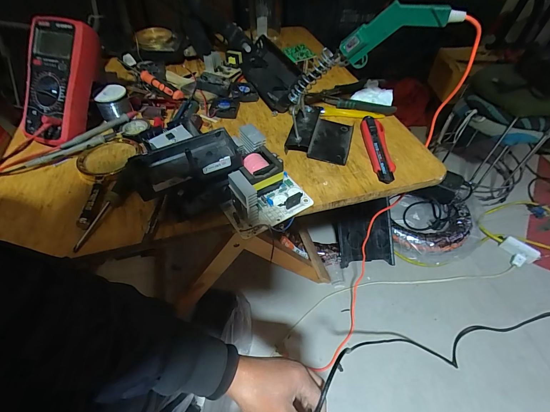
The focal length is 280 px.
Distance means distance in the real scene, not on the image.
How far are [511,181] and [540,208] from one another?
0.494 ft

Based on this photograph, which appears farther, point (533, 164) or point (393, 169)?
point (533, 164)

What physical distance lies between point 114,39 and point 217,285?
687 millimetres

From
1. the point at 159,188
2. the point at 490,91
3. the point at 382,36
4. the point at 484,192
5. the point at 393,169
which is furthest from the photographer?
the point at 484,192

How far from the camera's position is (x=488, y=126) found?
928 mm

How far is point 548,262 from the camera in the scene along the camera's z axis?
0.92 m

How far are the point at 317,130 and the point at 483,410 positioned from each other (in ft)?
2.56

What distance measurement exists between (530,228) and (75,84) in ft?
4.54

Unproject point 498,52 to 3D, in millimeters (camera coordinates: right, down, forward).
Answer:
(935, -641, 1191)

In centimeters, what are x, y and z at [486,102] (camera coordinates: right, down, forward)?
(67.5, -33.2, 90.8)

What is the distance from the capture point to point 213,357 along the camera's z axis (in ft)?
1.06

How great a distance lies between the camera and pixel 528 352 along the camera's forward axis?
2.476 feet

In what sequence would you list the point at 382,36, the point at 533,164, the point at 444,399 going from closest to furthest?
1. the point at 382,36
2. the point at 444,399
3. the point at 533,164

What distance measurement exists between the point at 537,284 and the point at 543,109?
0.53 metres

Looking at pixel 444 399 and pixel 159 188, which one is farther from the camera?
pixel 444 399

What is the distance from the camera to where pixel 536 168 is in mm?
1220

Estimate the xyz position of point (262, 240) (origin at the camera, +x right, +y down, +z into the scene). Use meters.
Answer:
(-0.028, 0.076, 0.616)

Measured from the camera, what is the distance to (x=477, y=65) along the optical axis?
1.06 metres

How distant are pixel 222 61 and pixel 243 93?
12.2 cm

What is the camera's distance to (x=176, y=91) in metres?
0.52

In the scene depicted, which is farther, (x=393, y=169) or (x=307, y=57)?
(x=307, y=57)

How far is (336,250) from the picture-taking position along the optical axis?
0.90 metres

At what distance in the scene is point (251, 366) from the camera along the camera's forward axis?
35.1 cm
